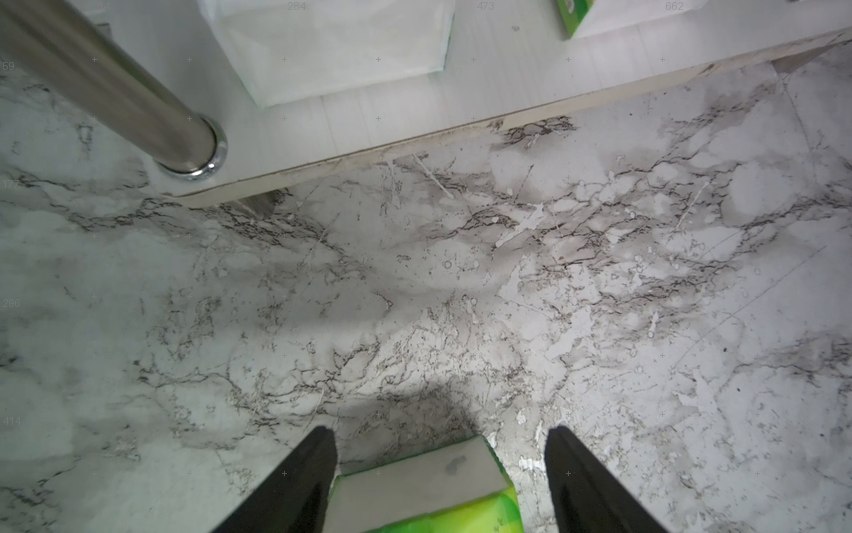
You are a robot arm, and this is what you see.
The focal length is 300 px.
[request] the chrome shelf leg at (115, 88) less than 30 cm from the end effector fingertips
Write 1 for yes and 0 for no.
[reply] 1
